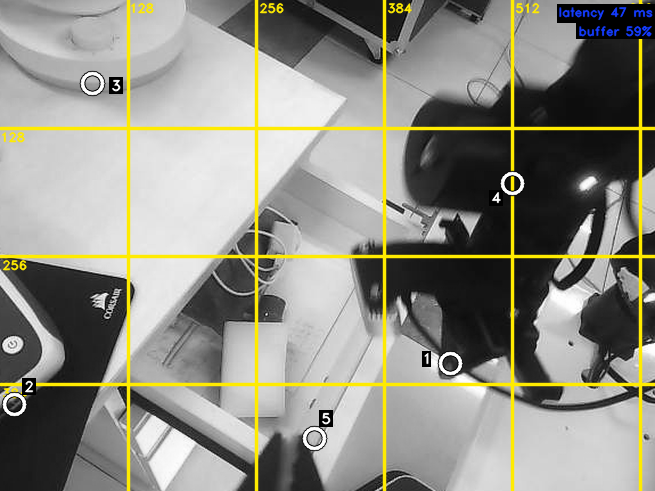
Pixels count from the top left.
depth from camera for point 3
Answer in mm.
564
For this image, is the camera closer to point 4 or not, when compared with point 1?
yes
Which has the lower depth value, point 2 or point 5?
point 2
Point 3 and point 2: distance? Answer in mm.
344
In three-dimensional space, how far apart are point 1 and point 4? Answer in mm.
164
